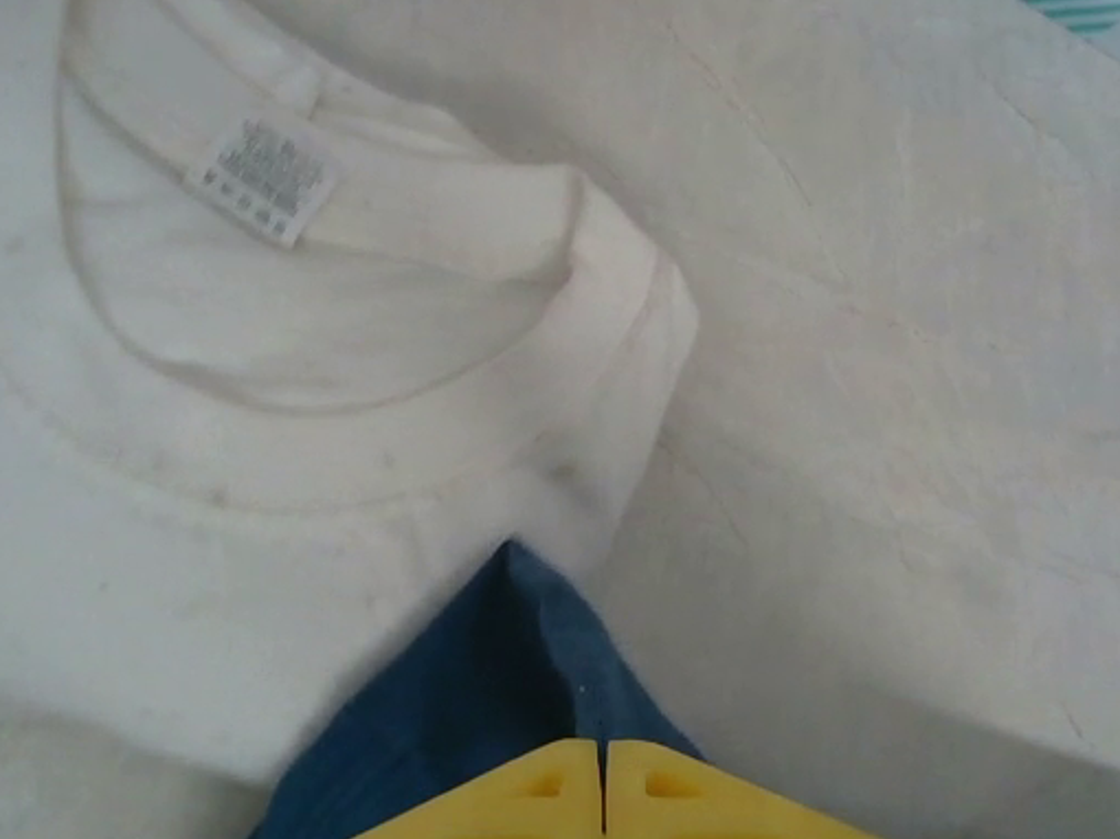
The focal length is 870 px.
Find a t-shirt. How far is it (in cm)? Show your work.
Position in the image: (218, 451)
Endpoints: (106, 726), (346, 70)
Apparent size = sqrt((346 - 106)^2 + (726 - 70)^2) = 699 px
Real size: about 16.6 cm
Distance from the camera = focal length * real size / apparent size = 870 * 16.6 / 699 = 20.7 cm
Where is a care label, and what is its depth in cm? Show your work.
Position in the image: (262, 174)
Endpoints: (216, 141), (317, 212)
Apparent size = sqrt((317 - 216)^2 + (212 - 141)^2) = 123 px
Real size: about 2.8 cm
Distance from the camera = focal length * real size / apparent size = 870 * 2.8 / 123 = 19.8 cm
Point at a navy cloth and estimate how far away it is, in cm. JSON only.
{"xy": [514, 670], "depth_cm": 21.5}
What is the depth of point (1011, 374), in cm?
30.9
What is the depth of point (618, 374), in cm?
22.1
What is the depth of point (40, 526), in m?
0.18
